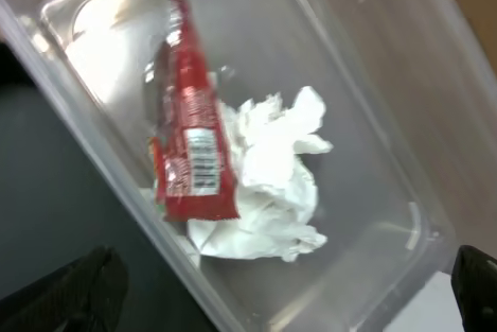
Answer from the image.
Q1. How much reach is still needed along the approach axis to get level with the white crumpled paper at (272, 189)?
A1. 3.4 in.

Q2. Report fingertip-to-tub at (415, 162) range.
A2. 8.4 in.

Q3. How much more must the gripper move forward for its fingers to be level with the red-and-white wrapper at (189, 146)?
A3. 3.2 in.

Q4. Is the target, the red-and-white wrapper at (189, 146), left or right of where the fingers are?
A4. Left.

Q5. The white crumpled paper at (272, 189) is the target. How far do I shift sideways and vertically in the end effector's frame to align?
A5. Left by 0.3 in, then down by 1.3 in.

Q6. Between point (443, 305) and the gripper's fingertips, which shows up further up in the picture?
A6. The gripper's fingertips.

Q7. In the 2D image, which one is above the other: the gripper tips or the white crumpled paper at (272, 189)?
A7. The white crumpled paper at (272, 189).

